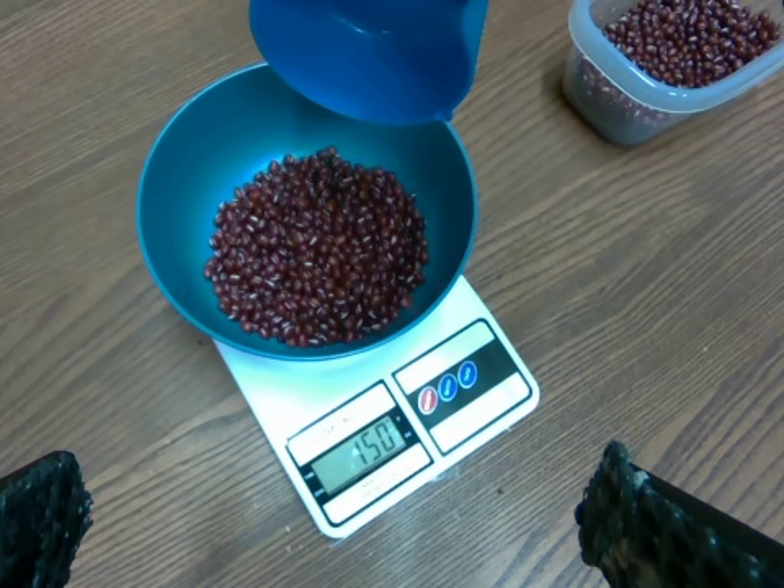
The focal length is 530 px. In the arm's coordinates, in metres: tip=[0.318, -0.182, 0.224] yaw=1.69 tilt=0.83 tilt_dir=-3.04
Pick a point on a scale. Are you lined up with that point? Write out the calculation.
Scale: pixel (373, 417)
Spot straight below the gripper: (337, 496)
Error right in the picture: about 0.020 m
Error up in the picture: about 0.044 m
Picture right, in the arm's axes = (cos(yaw), sin(yaw)) = (cos(1.69), sin(1.69)) = (-0.119, 0.993)
Picture up, in the arm's axes = (-sin(yaw), cos(yaw)) = (-0.993, -0.119)
Move = error right * picture right + error up * picture up = 0.020 * (-0.119, 0.993) + 0.044 * (-0.993, -0.119) = (-0.046, 0.015) m
New position = tip + move = (0.318, -0.182) + (-0.046, 0.015) = (0.272, -0.167) m
Distance to move = sqrt((-0.046)^2 + 0.015^2) = 0.048 m
Lined up (within 0.02 m)? 0.048 >= 0.02, so no
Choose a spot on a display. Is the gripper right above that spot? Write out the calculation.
Display: pixel (363, 451)
Spot straight below the gripper: (337, 496)
Error right in the picture: about 0.015 m
Error up in the picture: about 0.024 m
Picture right, in the arm's axes = (cos(yaw), sin(yaw)) = (cos(1.69), sin(1.69)) = (-0.119, 0.993)
Picture up, in the arm's axes = (-sin(yaw), cos(yaw)) = (-0.993, -0.119)
Move = error right * picture right + error up * picture up = 0.015 * (-0.119, 0.993) + 0.024 * (-0.993, -0.119) = (-0.026, 0.012) m
New position = tip + move = (0.318, -0.182) + (-0.026, 0.012) = (0.292, -0.170) m
Distance to move = sqrt((-0.026)^2 + 0.012^2) = 0.029 m
Lined up (within 0.02 m)? 0.029 >= 0.02, so no
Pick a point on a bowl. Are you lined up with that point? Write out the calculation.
Bowl: pixel (247, 123)
Spot straight below the gripper: (337, 496)
Error right in the picture: about -0.055 m
Error up in the picture: about 0.205 m
Picture right, in the arm's axes = (cos(yaw), sin(yaw)) = (cos(1.69), sin(1.69)) = (-0.119, 0.993)
Picture up, in the arm's axes = (-sin(yaw), cos(yaw)) = (-0.993, -0.119)
Move = error right * picture right + error up * picture up = -0.055 * (-0.119, 0.993) + 0.205 * (-0.993, -0.119) = (-0.197, -0.079) m
New position = tip + move = (0.318, -0.182) + (-0.197, -0.079) = (0.121, -0.261) m
Distance to move = sqrt((-0.197)^2 + (-0.079)^2) = 0.212 m
Lined up (within 0.02 m)? 0.212 >= 0.02, so no
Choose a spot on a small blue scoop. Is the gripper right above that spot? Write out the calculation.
Small blue scoop: pixel (373, 56)
Spot straight below the gripper: (337, 496)
Error right in the picture: about 0.014 m
Error up in the picture: about 0.185 m
Picture right, in the arm's axes = (cos(yaw), sin(yaw)) = (cos(1.69), sin(1.69)) = (-0.119, 0.993)
Picture up, in the arm's axes = (-sin(yaw), cos(yaw)) = (-0.993, -0.119)
Move = error right * picture right + error up * picture up = 0.014 * (-0.119, 0.993) + 0.185 * (-0.993, -0.119) = (-0.185, -0.008) m
New position = tip + move = (0.318, -0.182) + (-0.185, -0.008) = (0.133, -0.190) m
Distance to move = sqrt((-0.185)^2 + (-0.008)^2) = 0.185 m
Lined up (within 0.02 m)? 0.185 >= 0.02, so no
